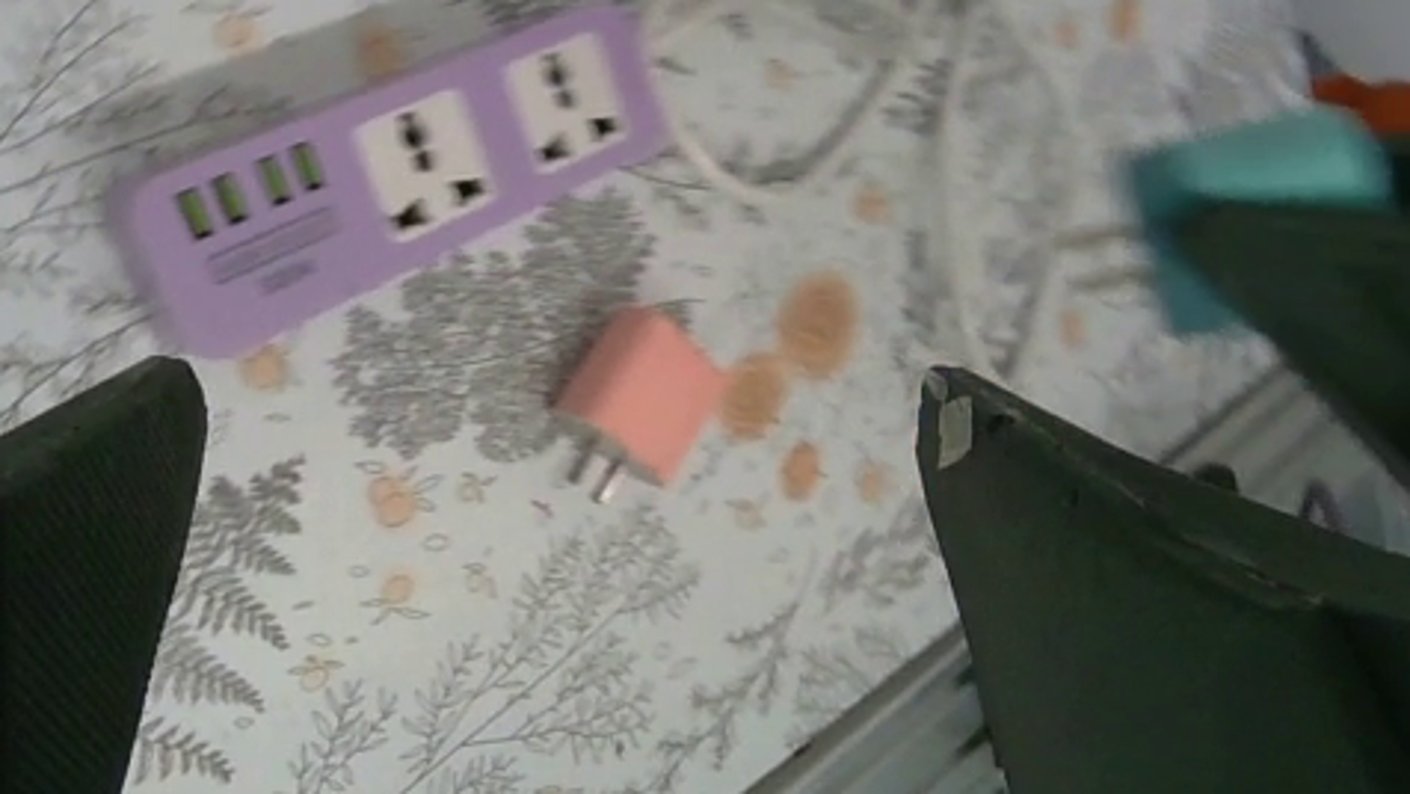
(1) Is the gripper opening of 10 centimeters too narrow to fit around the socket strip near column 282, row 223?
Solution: no
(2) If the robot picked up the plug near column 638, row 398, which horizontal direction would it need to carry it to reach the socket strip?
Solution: left
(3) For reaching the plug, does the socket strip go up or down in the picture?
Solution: down
